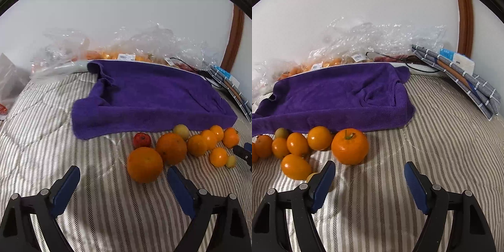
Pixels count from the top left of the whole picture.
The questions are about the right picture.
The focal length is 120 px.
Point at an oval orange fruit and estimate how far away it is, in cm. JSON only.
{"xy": [296, 166], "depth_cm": 11.6}
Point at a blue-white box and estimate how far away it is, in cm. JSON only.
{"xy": [456, 59], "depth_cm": 24.2}
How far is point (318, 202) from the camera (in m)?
0.066
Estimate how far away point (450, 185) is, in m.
0.108
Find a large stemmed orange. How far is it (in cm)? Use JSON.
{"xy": [350, 146], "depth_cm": 12.2}
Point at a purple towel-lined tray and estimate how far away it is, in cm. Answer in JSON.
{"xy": [336, 96], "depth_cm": 23.4}
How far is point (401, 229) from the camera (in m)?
0.085
